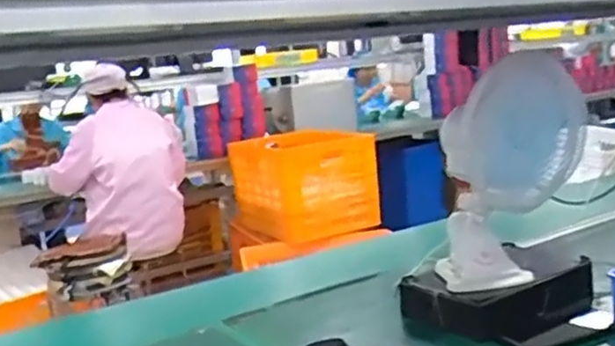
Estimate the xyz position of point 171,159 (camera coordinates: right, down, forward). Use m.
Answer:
(-0.562, -0.054, 2.792)

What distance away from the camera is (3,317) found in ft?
7.69

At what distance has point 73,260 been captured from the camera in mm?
2308

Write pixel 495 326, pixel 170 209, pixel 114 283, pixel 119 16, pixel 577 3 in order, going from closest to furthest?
pixel 119 16
pixel 577 3
pixel 495 326
pixel 114 283
pixel 170 209

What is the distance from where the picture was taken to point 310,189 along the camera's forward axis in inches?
114.22

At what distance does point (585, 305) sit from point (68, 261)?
1794 millimetres

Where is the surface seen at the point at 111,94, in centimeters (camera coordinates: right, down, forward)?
(-77.7, -31.0, 267.8)

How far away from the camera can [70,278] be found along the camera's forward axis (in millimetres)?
2278

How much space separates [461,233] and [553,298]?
0.507ft

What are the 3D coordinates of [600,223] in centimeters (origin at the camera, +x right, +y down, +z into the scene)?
(63.0, 10.9, 149.6)

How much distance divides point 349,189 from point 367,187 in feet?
0.26

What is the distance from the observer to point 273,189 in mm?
2935

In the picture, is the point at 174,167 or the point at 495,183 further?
the point at 174,167

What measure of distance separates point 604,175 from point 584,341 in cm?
122.1

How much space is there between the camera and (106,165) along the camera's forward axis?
2618mm

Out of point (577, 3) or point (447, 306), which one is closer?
point (577, 3)

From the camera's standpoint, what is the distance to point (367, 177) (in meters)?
2.89

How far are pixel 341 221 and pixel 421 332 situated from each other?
78.33 inches

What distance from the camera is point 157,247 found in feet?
9.24

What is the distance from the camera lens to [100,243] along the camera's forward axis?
7.838 ft

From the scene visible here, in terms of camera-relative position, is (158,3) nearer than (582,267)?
Yes

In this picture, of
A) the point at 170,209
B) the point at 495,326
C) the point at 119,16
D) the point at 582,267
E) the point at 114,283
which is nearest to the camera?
the point at 119,16

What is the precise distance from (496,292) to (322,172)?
1969 mm
